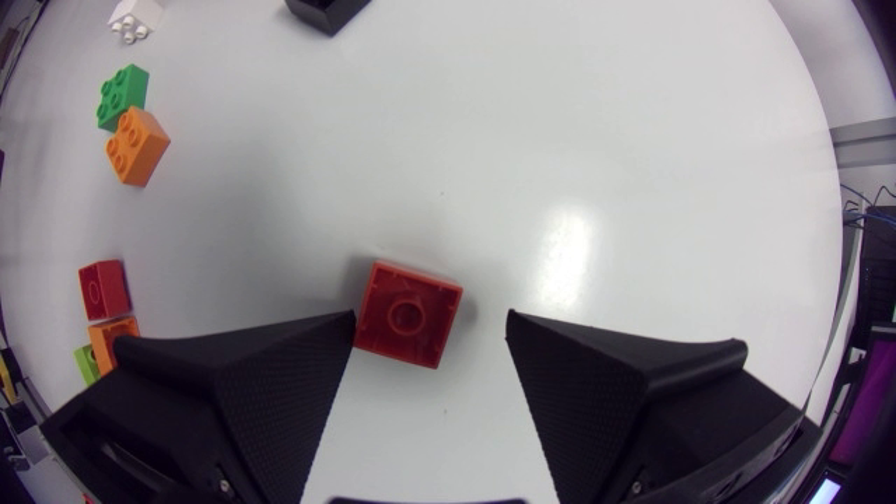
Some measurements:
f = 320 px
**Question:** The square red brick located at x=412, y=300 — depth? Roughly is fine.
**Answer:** About 11 centimetres from the camera.

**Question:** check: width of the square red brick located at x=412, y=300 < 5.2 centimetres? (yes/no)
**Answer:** Yes.

